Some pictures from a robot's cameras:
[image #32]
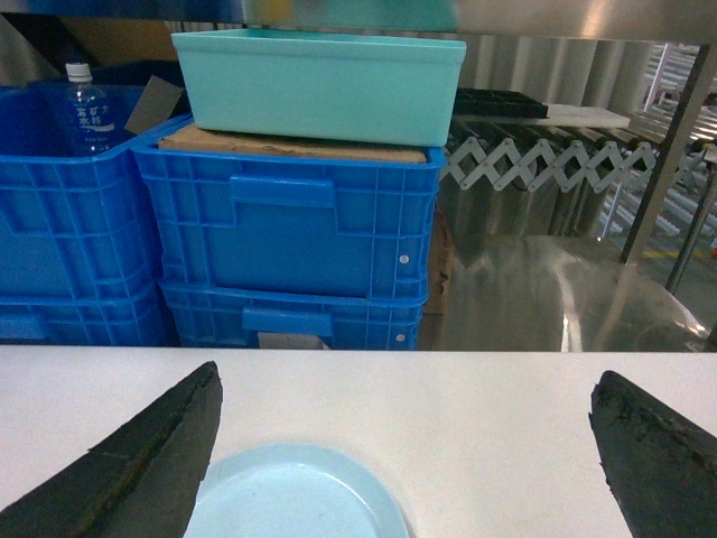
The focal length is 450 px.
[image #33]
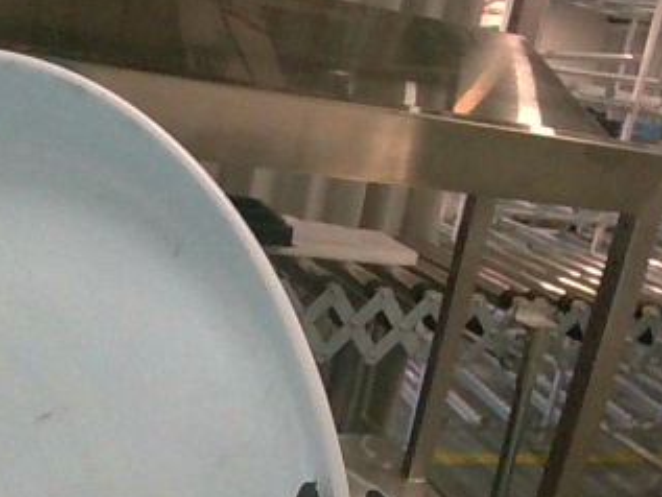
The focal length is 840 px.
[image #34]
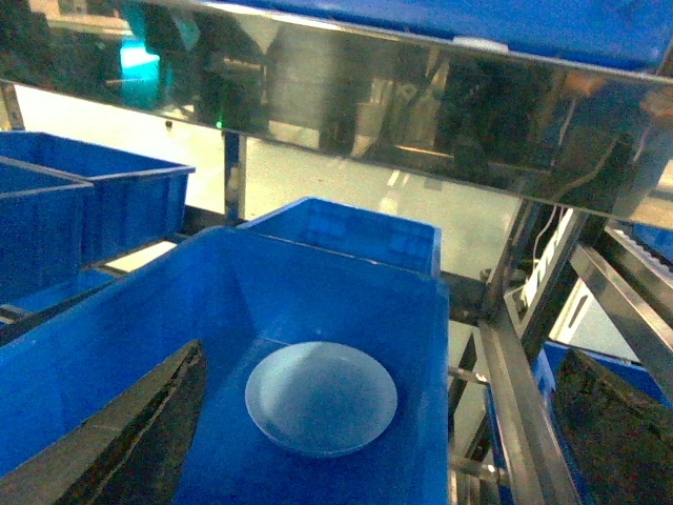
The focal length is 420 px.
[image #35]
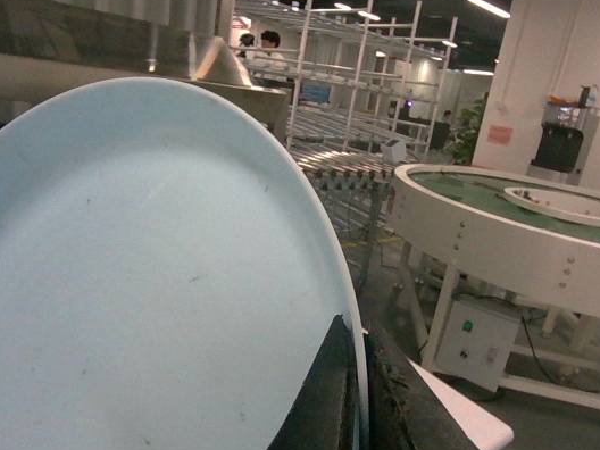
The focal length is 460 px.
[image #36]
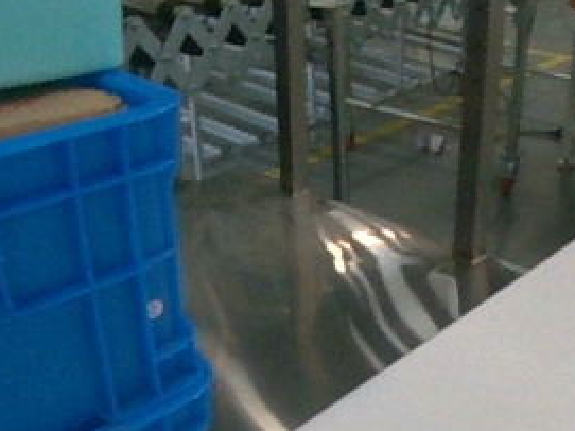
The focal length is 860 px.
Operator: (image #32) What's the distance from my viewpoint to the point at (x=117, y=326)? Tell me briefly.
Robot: 504 mm or so.
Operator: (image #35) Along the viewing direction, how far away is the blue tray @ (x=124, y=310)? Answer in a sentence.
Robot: I'd estimate 135 mm.
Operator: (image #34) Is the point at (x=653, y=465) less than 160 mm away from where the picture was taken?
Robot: yes
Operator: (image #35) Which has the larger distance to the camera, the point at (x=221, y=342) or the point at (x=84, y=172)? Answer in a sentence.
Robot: That would be the point at (x=84, y=172).
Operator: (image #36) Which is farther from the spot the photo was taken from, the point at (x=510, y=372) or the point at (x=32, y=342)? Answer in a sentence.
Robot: The farther one is the point at (x=510, y=372).
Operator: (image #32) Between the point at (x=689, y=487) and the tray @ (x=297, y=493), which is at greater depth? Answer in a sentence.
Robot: I think the tray @ (x=297, y=493).
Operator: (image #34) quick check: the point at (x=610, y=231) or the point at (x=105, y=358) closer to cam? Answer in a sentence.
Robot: The point at (x=105, y=358) is closer.
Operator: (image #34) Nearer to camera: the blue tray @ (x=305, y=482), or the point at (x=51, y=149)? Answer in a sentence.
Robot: The closer one is the blue tray @ (x=305, y=482).
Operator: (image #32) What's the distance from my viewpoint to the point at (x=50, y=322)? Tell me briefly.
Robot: Somewhere near 497 mm.
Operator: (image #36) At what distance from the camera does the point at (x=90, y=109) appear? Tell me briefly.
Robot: Approximately 438 mm.
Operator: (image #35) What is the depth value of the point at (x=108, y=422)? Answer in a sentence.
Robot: It's 125 mm away.
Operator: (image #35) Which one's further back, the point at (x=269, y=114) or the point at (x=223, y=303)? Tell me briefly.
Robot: Probably the point at (x=269, y=114).
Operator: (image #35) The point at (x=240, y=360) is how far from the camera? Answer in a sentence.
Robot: It's 109 mm away.
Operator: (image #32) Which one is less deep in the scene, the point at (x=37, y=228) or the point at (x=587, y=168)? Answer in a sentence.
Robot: The closer one is the point at (x=37, y=228).
